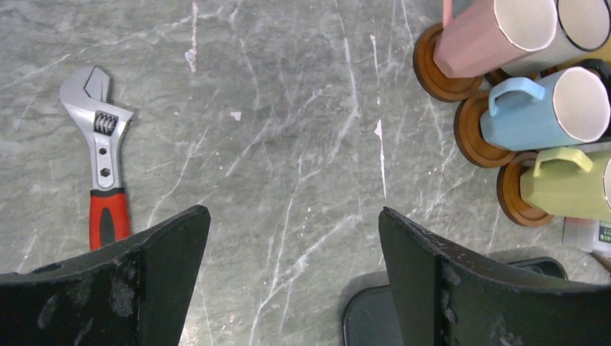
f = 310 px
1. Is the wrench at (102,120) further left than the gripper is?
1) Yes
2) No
1
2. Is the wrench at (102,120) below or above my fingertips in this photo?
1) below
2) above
2
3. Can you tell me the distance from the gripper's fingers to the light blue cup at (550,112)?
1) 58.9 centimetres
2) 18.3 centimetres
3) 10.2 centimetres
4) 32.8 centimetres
4
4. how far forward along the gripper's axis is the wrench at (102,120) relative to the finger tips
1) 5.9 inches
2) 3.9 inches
1
